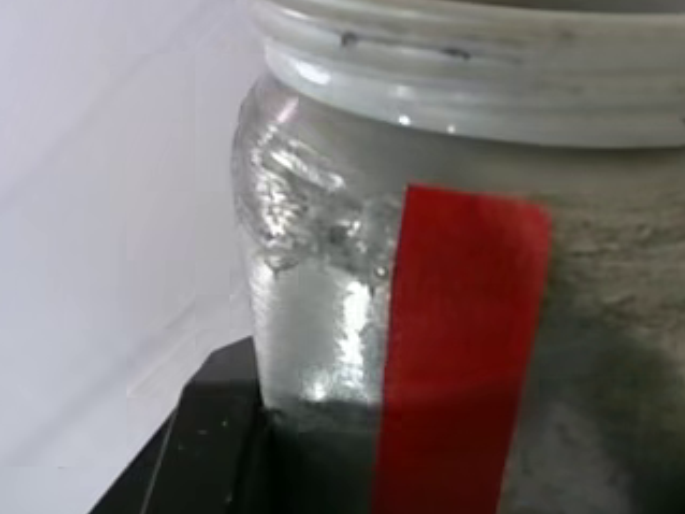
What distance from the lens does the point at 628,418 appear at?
6.2cm

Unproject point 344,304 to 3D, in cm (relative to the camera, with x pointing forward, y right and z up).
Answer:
(6.2, 0.0, -0.4)

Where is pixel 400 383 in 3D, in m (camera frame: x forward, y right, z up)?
(0.062, 0.004, -0.009)

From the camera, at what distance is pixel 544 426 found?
0.061 m

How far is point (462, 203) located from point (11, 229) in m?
0.836

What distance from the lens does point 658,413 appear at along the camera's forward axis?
0.062 m

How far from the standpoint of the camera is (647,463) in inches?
2.53

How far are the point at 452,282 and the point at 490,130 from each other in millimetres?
11

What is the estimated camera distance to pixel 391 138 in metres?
0.059

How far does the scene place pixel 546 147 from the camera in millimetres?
58

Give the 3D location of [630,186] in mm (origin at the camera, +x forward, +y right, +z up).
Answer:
(58, 20, 5)

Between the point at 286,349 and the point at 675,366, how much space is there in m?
0.030

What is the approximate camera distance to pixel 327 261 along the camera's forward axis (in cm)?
6.3

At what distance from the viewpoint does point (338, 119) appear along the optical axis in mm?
61

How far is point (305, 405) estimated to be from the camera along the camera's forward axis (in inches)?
2.68
